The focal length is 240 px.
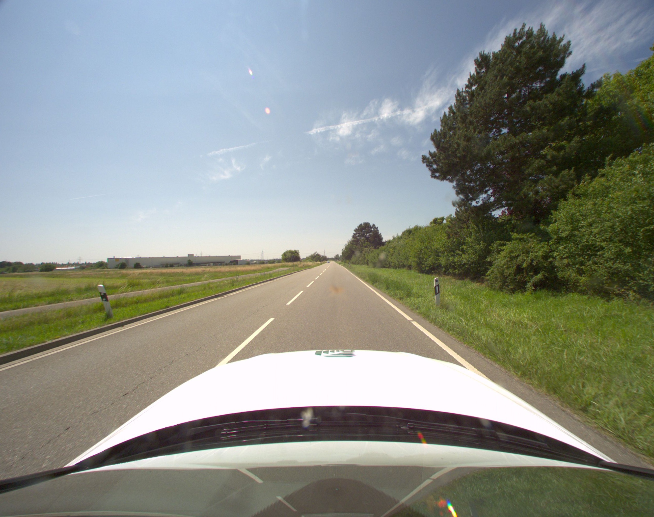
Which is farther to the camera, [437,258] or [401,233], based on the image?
[401,233]

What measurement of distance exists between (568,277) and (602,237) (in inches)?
54.8

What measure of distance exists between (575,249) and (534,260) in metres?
1.03

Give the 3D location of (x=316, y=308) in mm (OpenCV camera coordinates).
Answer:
(-487, 1619, 7799)

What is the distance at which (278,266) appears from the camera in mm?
68900

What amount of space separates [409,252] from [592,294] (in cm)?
1355

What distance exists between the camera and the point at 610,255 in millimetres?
6692

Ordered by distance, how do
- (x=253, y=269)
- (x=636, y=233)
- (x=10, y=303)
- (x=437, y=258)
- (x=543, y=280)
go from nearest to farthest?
(x=636, y=233) < (x=543, y=280) < (x=10, y=303) < (x=437, y=258) < (x=253, y=269)

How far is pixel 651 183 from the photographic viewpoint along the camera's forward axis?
5.74 metres

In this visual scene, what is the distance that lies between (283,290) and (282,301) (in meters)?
3.95

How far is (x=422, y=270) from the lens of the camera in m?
20.3

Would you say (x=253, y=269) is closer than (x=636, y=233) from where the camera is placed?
No

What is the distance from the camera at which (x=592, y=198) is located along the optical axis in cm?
747

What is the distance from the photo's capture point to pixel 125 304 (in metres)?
9.06

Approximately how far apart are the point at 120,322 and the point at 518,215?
2095 cm

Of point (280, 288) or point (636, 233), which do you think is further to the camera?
point (280, 288)

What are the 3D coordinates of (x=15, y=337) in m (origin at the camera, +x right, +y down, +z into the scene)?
(-6.70, 1.69, 5.18)

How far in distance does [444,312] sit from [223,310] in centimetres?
681

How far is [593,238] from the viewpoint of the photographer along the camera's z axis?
6.75 m

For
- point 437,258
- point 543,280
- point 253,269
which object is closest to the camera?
point 543,280

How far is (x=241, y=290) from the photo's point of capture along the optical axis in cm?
1430

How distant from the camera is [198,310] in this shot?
27.5 feet

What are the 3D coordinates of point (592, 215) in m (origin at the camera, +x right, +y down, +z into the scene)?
(6.62, -1.05, 6.21)
